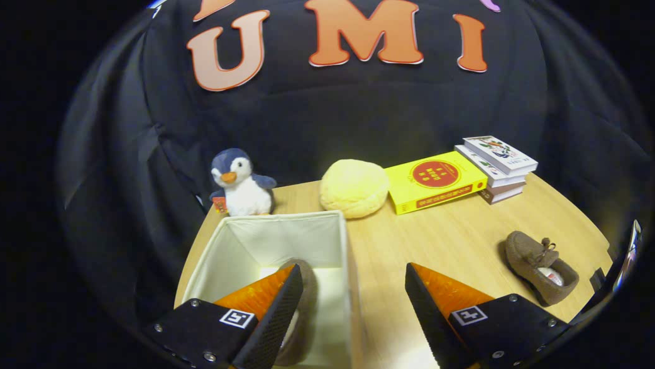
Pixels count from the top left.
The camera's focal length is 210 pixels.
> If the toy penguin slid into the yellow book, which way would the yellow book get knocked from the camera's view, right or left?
right
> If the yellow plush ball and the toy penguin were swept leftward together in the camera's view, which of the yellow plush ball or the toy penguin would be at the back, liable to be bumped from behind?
the yellow plush ball
